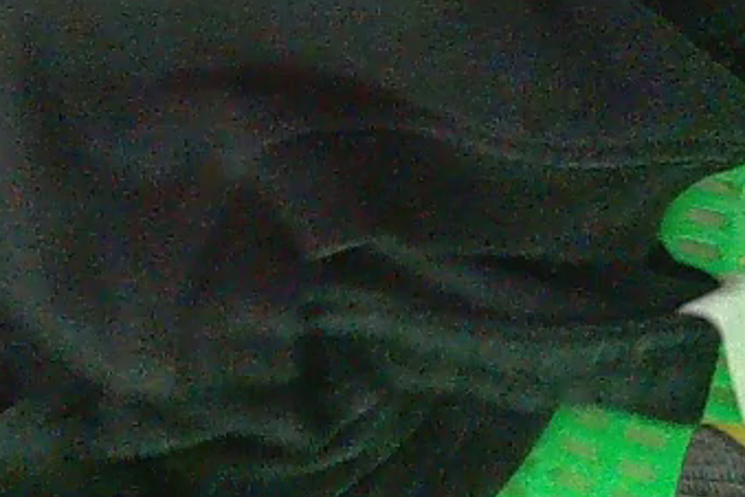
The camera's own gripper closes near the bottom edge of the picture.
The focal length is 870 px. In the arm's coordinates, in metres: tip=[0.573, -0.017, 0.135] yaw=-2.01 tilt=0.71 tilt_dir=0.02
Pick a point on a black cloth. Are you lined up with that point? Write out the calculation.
Black cloth: pixel (245, 47)
Where the gripper would land if it went straight down: (433, 409)
Gap right in the image: about -0.019 m
Gap up in the image: about 0.057 m
Image right, in the arm's axes = (cos(yaw), sin(yaw)) = (cos(-2.01), sin(-2.01)) = (-0.425, -0.905)
Image up, in the arm's axes = (-sin(yaw), cos(yaw)) = (0.905, -0.425)
Move = gap right * image right + gap up * image up = -0.019 * (-0.425, -0.905) + 0.057 * (0.905, -0.425) = (0.060, -0.007) m
New position = tip + move = (0.573, -0.017) + (0.060, -0.007) = (0.633, -0.024) m
Length of the move = sqrt(0.060^2 + (-0.007)^2) = 0.060 m
Lined up (within 0.02 m)? 0.060 >= 0.02, so no
